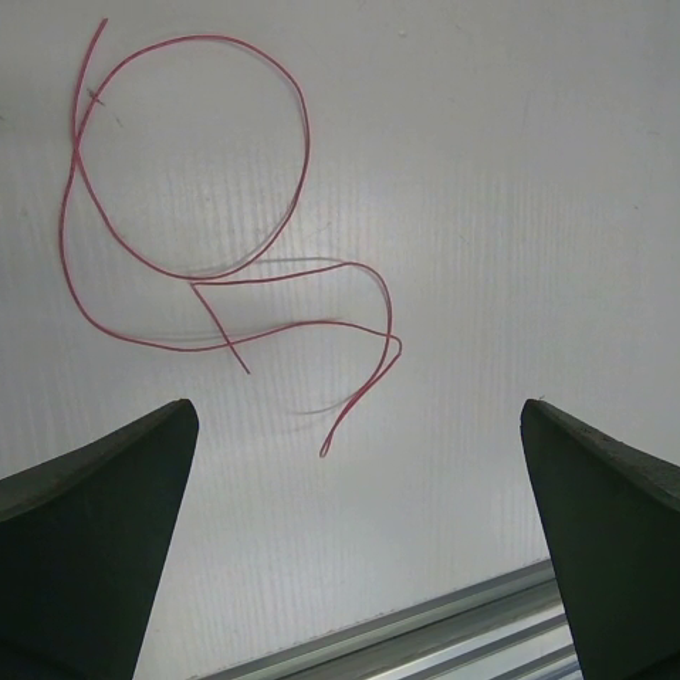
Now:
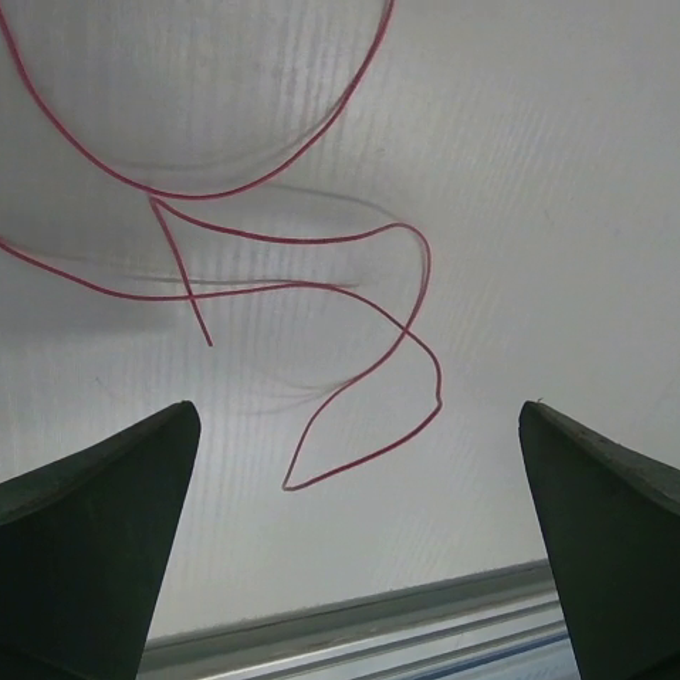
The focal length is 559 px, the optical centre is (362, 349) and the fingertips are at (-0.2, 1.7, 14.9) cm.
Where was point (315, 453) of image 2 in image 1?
[344, 458]
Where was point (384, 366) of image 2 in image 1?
[380, 376]
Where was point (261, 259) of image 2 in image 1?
[271, 309]
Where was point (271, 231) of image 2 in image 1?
[272, 290]
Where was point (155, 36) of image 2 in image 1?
[178, 190]
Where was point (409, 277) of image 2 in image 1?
[376, 303]
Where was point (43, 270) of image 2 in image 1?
[134, 344]
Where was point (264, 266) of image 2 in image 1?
[274, 314]
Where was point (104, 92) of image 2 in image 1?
[155, 228]
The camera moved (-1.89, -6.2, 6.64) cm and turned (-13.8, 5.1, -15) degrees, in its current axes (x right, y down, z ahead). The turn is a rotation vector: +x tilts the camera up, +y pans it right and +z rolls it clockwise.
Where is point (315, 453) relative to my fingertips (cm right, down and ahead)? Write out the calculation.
In image 1: (344, 458)
Lens distortion: small
Corrected for the turn = (344, 458) rotated by (13.8, -5.1, 15) degrees = (285, 309)
Parallax in y = 309 - 453 = -144 px
Pixels from centre = 309 - 349 = -40 px
Depth = (focal length * move down - pixels from centre * move ahead) / parallax = (559 * (-6.2) - (-40) * 6.64) / (-144) = (-3465.8 - (-265.6)) / (-144) = -3200.2 / (-144) = 22.2 cm
Right of the camera = (x - centre x) * depth / focal length = (315 - 362) * 22.2 / 559 = -1.9 cm
Down from the camera = (y - centre y) * depth / focal length = (453 - 349) * 22.2 / 559 = 4.1 cm
Offset = (right, down, depth) - fingertips = (-1.9, 4.1, 22.2) - (-0.2, 1.7, 14.9) = (-1.7, 2.4, 7.3) cm
Would the fingertips close on that exact spot? no
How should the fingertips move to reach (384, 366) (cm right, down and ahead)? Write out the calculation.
In image 1: (380, 376)
Lens distortion: small
Corrected for the turn = (380, 376) rotated by (13.8, -5.1, 15) degrees = (341, 239)
Parallax in y = 239 - 366 = -127 px
Pixels from centre = 239 - 349 = -110 px
Depth = (focal length * move down - pixels from centre * move ahead) / parallax = (559 * (-6.2) - (-110) * 6.64) / (-127) = (-3465.8 - (-730.4)) / (-127) = -2735.4 / (-127) = 21.5 cm
Right of the camera = (x - centre x) * depth / focal length = (384 - 362) * 21.5 / 559 = 0.8 cm
Down from the camera = (y - centre y) * depth / focal length = (366 - 349) * 21.5 / 559 = 0.7 cm
Offset = (right, down, depth) - fingertips = (0.8, 0.7, 21.5) - (-0.2, 1.7, 14.9) = (1.0, -1.0, 6.6) cm
Would the fingertips close on that exact spot? no
